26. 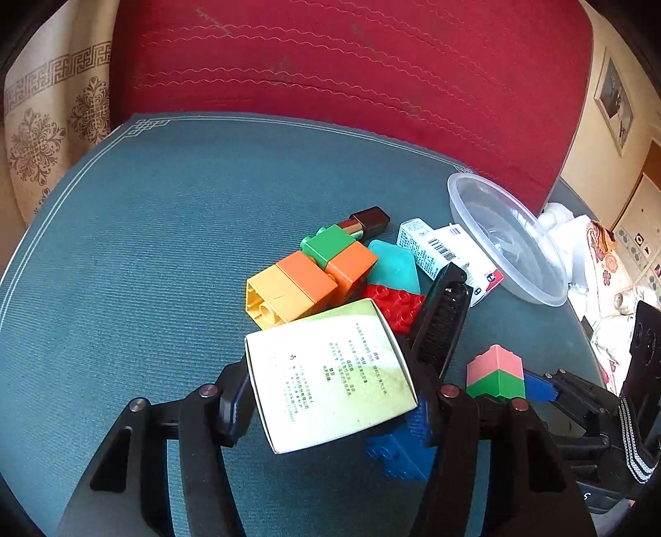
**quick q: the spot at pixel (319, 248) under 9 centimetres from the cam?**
nope

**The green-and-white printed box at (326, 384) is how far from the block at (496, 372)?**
11.8 centimetres

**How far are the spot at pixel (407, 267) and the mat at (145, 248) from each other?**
20.7 centimetres

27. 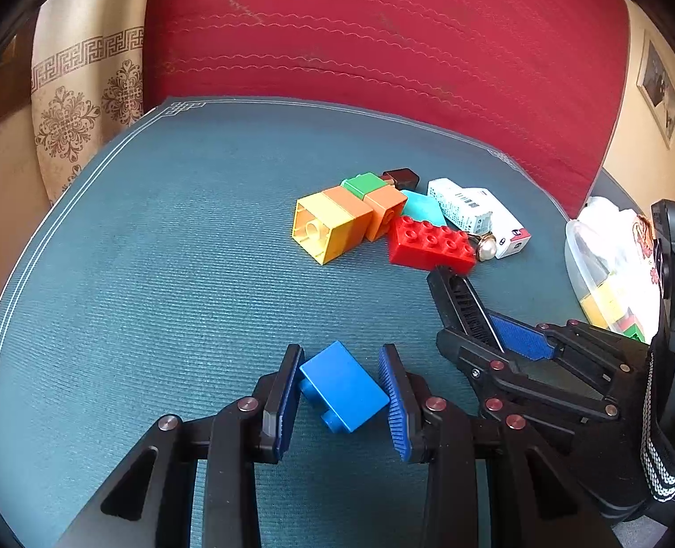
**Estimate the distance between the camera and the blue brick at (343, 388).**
9.8 centimetres

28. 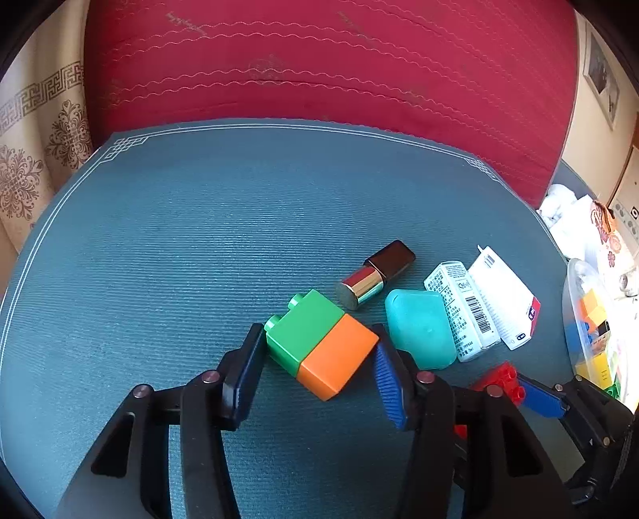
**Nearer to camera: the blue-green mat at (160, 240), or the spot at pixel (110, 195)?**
the blue-green mat at (160, 240)

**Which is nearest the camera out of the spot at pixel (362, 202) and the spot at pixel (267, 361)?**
the spot at pixel (267, 361)

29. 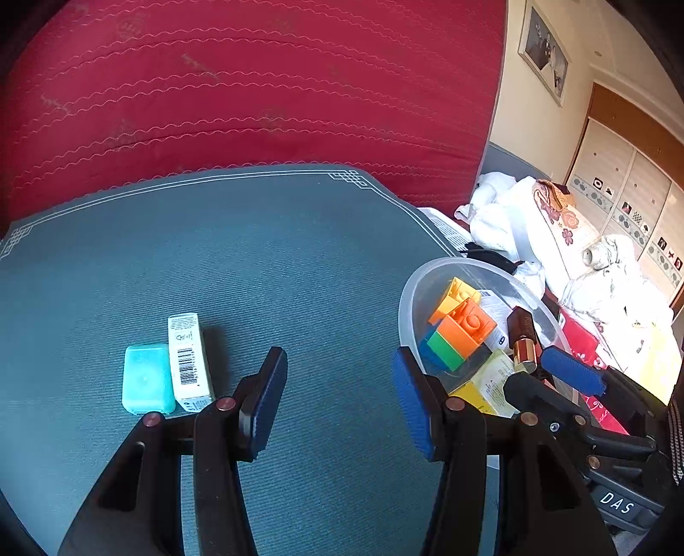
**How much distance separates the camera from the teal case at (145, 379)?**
13.5 centimetres

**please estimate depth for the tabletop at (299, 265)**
27.3 centimetres

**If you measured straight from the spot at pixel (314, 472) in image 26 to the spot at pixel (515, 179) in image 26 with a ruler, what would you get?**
106.7 centimetres

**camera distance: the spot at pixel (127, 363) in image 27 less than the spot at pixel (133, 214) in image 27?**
yep

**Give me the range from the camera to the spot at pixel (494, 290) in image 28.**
14.7 centimetres

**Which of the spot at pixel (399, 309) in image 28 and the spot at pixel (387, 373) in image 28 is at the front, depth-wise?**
the spot at pixel (387, 373) in image 28

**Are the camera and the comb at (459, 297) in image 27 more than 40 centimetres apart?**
nope

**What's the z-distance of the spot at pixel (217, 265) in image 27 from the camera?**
16.2 centimetres

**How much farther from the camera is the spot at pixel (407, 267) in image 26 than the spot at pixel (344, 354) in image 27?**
8.5 centimetres

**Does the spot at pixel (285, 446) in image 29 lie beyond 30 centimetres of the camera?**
nope

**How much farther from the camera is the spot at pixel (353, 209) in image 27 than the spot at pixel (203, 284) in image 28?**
2.8 centimetres

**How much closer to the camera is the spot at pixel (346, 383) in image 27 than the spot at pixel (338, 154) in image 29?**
49.9 centimetres

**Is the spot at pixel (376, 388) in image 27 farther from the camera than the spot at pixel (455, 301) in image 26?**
nope

